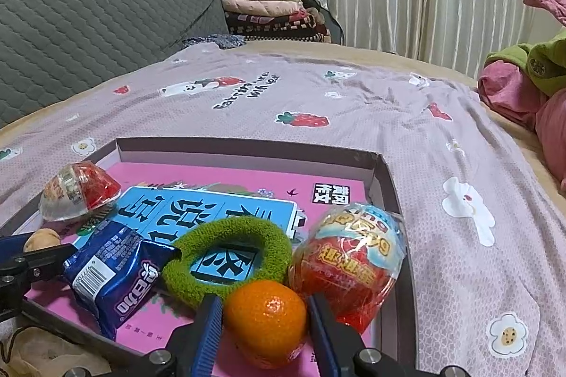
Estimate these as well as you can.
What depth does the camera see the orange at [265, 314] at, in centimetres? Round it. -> 11cm
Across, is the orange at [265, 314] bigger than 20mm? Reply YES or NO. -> YES
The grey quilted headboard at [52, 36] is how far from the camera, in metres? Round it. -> 0.55m
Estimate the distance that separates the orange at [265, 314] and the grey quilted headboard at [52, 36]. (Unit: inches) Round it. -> 39in
